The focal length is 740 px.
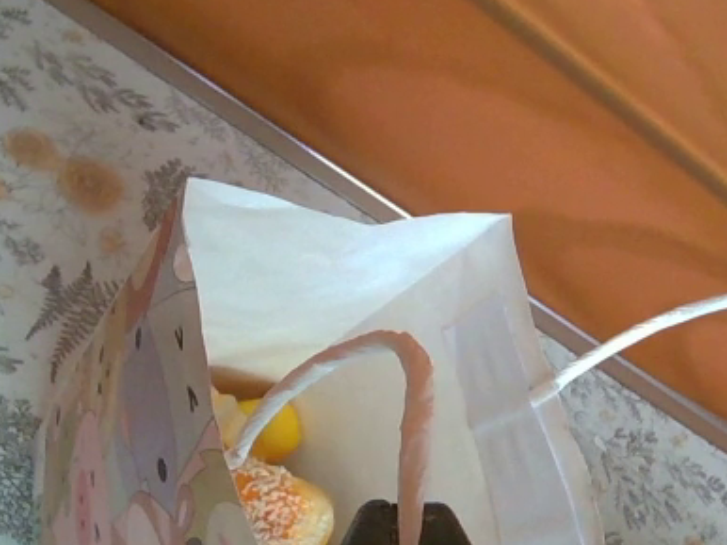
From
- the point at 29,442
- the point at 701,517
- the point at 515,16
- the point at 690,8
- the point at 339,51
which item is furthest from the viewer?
the point at 701,517

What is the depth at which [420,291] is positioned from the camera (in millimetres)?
263

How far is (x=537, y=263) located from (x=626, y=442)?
0.572 ft

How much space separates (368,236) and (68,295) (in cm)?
27.2

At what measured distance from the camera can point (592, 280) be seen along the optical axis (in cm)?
64.7

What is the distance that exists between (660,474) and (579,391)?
107 mm

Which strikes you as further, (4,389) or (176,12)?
(176,12)

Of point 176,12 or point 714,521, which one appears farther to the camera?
point 714,521

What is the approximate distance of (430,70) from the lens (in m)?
0.529

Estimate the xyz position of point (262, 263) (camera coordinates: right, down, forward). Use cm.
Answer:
(-3.1, -0.3, 23.1)

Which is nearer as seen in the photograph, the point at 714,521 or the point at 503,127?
the point at 503,127

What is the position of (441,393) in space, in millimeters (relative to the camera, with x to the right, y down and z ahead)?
(28, 42, 258)

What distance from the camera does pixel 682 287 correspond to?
62.8cm

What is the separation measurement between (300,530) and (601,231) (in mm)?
425

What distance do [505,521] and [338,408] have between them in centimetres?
12.9

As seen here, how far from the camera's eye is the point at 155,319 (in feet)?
0.615

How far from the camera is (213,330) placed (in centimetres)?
28.2

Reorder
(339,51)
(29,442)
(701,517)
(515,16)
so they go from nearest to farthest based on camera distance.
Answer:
1. (29,442)
2. (515,16)
3. (339,51)
4. (701,517)

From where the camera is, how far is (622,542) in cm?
57.7

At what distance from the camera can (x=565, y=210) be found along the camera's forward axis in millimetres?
595

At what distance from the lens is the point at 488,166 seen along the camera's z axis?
22.88 inches

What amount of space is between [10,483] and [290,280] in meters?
0.225

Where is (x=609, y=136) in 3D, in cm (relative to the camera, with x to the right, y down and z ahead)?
(18.0, -9.9, 53.3)
